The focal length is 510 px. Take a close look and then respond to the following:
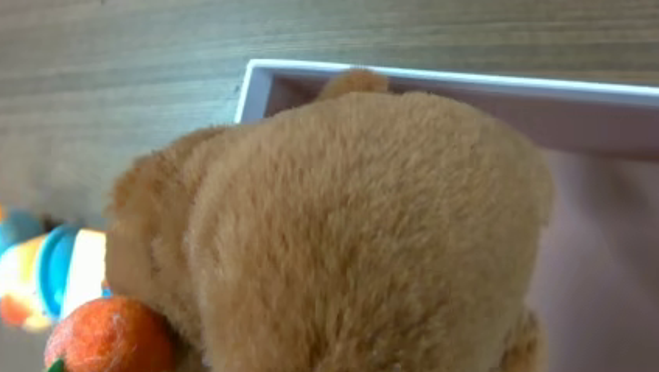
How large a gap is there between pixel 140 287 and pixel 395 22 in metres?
0.200

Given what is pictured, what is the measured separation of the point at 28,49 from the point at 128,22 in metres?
0.099

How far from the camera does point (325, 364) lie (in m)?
0.071

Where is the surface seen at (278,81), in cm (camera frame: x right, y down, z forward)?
(-1.9, -3.9, 18.8)

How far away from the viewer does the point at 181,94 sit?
31.5 cm

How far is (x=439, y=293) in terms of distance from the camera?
78 mm

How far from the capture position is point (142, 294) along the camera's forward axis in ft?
0.378

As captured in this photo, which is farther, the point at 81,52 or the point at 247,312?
the point at 81,52

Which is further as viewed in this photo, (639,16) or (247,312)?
(639,16)

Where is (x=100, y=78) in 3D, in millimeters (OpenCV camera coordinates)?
(-158, -74, 347)

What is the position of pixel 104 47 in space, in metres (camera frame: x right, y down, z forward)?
(-0.157, -0.097, 0.349)

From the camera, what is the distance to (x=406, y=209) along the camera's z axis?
81mm

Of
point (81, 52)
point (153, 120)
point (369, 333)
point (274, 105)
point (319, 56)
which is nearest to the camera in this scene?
point (369, 333)

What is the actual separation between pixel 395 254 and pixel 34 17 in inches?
16.27

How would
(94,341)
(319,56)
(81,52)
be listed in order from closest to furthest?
(94,341) → (319,56) → (81,52)

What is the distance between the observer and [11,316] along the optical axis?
28.5 centimetres

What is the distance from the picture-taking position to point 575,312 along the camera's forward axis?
21.2 cm

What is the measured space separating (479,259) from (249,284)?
3.7cm

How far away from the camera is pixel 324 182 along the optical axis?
0.083m

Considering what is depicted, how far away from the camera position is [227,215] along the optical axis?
85 millimetres

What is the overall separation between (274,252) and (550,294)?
176 millimetres

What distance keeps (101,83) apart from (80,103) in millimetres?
22

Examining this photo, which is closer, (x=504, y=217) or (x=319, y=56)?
(x=504, y=217)
